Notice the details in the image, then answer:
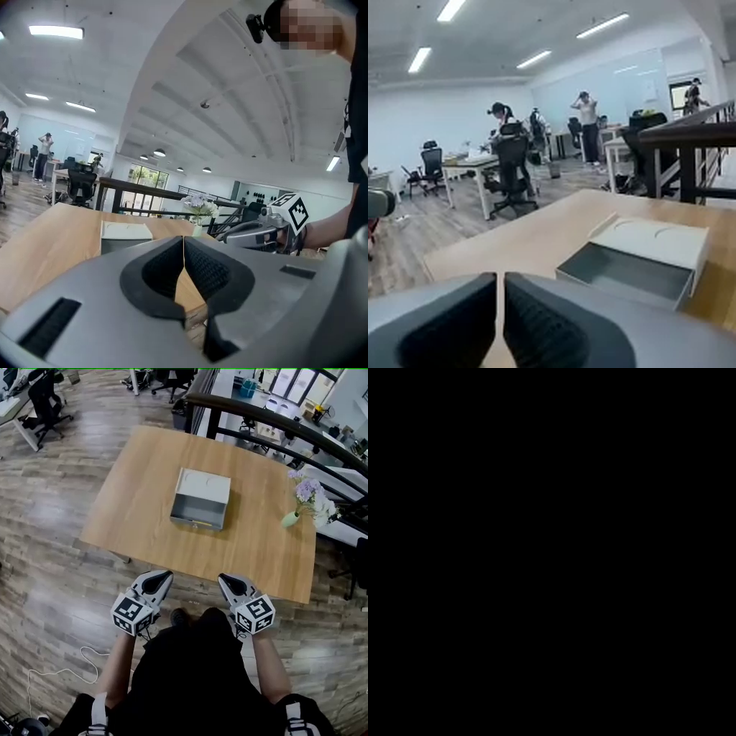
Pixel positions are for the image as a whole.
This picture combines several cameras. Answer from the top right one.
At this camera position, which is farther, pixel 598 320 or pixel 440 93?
pixel 440 93

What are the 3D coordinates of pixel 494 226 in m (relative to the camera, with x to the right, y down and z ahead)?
(-0.687, 0.529, 2.732)

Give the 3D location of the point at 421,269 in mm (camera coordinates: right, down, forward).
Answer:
(-1183, 840, 1855)

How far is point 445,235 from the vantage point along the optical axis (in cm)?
257.4

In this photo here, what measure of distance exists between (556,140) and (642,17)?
3746mm

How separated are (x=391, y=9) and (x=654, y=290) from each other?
444.2cm

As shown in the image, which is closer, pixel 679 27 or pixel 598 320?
pixel 598 320

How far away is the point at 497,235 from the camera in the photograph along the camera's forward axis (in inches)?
30.41

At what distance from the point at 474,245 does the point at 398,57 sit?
5276 millimetres

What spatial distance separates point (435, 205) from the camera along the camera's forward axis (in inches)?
148.65

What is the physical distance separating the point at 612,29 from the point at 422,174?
18.636 ft

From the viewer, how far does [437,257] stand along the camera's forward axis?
64.2 centimetres

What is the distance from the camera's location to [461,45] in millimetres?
4512

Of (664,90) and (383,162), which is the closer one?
(383,162)

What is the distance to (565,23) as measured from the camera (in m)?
4.821

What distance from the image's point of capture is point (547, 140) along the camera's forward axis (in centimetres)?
584.9

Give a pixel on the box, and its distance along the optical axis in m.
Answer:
(637, 263), 0.495 m

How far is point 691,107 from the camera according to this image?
15.339 feet
